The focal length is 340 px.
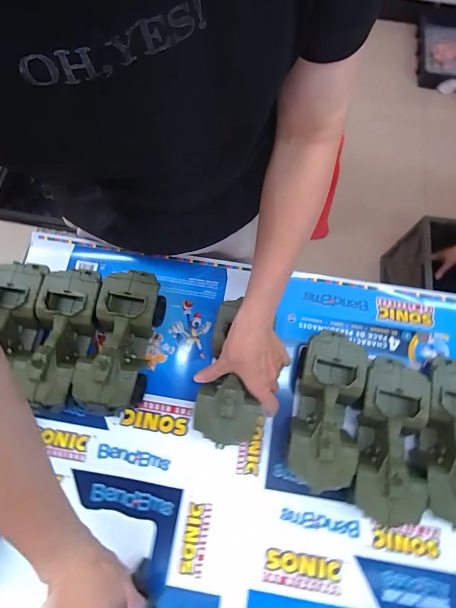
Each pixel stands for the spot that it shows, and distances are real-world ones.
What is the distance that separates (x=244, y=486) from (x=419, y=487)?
21.1 cm

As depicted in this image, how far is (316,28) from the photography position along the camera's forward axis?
7.93 inches

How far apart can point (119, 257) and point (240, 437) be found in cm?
33.1

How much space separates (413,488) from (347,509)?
99mm

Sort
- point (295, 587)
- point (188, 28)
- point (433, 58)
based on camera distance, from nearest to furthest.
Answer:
1. point (188, 28)
2. point (295, 587)
3. point (433, 58)

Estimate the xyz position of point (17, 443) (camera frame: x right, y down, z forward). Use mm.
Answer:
(-172, 112, 297)

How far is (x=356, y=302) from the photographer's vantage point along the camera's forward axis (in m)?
0.516

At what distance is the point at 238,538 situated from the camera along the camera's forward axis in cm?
45.1

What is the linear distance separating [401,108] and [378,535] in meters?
1.608

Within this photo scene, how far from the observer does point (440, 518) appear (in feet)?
1.323

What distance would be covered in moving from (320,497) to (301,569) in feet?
0.267

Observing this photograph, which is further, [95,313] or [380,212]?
[380,212]

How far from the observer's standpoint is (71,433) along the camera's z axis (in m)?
0.483

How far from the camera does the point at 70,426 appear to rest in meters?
0.483

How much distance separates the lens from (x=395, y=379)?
42.5cm

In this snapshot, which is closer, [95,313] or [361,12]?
[361,12]

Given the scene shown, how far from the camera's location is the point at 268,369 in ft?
1.345

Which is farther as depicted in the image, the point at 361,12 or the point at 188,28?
the point at 361,12

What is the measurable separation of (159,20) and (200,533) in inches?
20.43

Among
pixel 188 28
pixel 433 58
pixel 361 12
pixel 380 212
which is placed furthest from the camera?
pixel 433 58

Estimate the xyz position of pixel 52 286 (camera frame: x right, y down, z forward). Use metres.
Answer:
(-0.240, -0.028, 0.473)

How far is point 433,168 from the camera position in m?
1.293

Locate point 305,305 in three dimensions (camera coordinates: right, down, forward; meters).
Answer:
(0.121, -0.001, 0.524)
